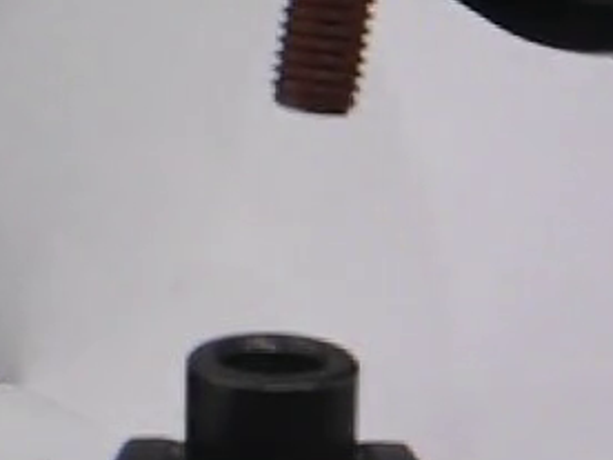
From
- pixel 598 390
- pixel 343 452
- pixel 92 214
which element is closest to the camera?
pixel 343 452

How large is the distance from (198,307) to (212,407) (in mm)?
641

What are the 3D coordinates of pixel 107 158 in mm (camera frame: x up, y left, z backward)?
(50, 139, -756)

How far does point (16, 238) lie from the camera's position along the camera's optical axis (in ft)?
2.606

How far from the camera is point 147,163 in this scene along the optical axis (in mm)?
743

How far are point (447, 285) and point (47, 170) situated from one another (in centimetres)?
30.1

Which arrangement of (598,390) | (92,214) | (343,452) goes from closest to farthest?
(343,452), (598,390), (92,214)

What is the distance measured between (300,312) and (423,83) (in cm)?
16.7

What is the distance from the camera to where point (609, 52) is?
0.169 metres

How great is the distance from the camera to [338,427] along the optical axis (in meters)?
0.106

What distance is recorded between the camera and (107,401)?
2.555 ft

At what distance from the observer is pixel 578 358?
64.6 cm

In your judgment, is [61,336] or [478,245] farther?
[61,336]

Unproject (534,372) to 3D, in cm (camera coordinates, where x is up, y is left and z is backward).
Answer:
(-8.4, -13.3, -65.7)

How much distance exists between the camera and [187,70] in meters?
0.723

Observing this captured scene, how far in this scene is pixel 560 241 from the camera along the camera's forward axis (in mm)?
641

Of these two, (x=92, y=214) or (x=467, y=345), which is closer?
(x=467, y=345)

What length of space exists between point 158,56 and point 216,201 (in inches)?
4.14

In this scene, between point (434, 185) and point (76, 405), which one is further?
point (76, 405)

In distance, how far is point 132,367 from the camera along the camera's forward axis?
767 mm

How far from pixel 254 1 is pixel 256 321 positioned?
209 millimetres

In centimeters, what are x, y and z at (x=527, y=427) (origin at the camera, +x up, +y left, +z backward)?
(-11.7, -13.0, -66.3)

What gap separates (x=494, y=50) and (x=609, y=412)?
21.8cm
